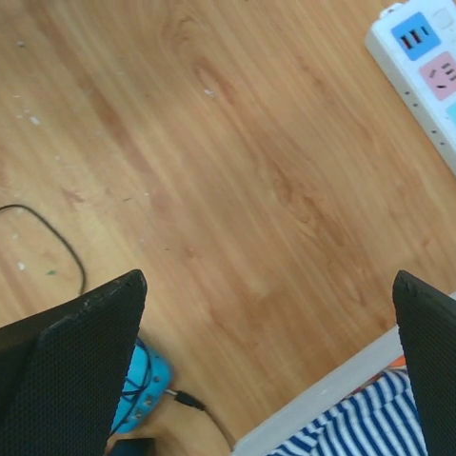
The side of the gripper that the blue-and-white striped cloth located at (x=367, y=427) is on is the right.
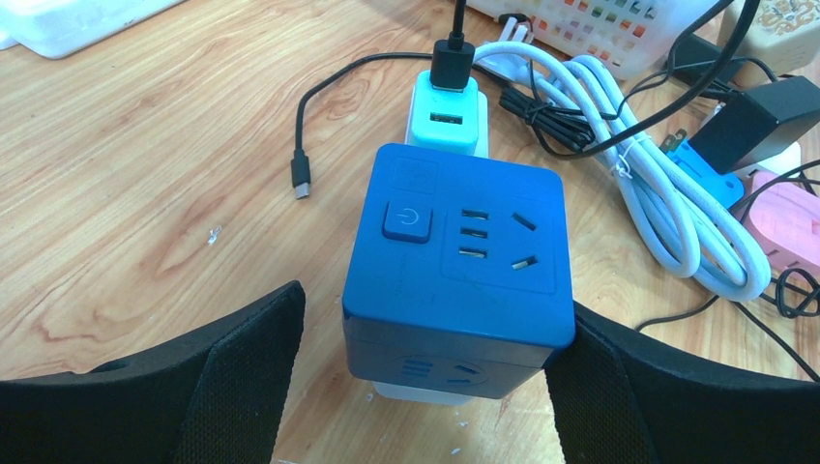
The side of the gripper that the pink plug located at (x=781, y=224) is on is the right.
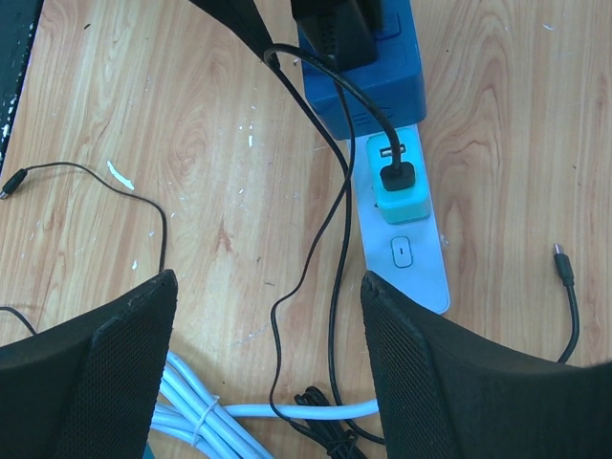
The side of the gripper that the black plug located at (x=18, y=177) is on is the left.
